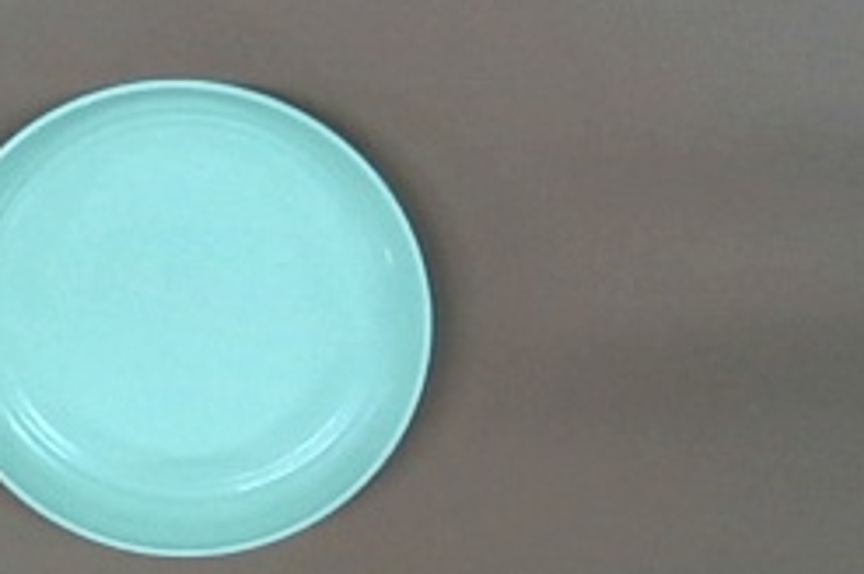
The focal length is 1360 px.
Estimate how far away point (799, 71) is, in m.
0.538
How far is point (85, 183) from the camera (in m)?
0.540
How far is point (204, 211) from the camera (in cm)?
54.5
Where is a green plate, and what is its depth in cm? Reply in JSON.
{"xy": [180, 316], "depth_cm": 55.5}
